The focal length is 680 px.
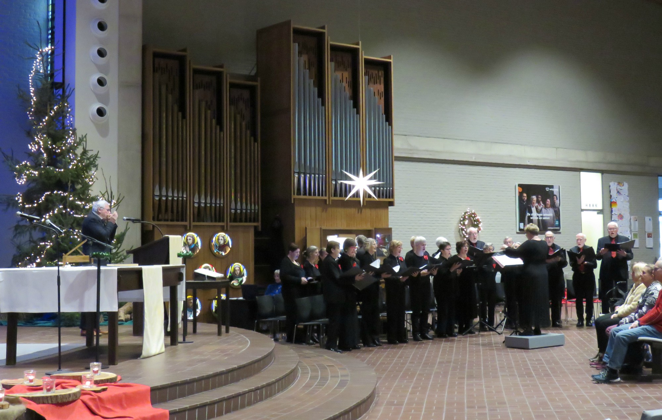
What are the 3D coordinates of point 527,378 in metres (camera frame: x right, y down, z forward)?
(2.09, 1.79, 7.25)

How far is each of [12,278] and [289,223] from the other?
6.98m

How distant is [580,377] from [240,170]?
6.64m

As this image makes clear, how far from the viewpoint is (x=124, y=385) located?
434cm

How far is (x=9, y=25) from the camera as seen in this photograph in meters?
10.9

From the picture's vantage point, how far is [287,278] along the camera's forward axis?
9.58m

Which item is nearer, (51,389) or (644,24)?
(51,389)

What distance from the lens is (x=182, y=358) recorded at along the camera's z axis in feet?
18.9

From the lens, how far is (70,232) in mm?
9008

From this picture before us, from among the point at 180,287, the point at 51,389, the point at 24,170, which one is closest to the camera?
the point at 51,389

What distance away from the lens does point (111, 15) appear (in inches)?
421

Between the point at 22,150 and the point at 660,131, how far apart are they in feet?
55.3

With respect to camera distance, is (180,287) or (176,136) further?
(176,136)

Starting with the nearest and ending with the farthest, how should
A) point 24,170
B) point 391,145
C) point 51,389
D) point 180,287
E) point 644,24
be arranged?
point 51,389 → point 180,287 → point 24,170 → point 391,145 → point 644,24

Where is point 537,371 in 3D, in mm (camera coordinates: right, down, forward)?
(2313, 1815, 7652)

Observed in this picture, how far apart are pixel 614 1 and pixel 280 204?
12.2 metres

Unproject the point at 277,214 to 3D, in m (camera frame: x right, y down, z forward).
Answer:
(-0.97, 0.08, 12.34)

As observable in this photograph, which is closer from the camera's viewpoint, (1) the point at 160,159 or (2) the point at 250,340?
(2) the point at 250,340

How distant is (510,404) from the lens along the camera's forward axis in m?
6.03

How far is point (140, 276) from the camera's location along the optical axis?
18.5 feet

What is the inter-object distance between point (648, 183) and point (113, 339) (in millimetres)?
17489

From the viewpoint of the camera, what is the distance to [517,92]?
1695 cm

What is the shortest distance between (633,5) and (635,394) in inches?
621
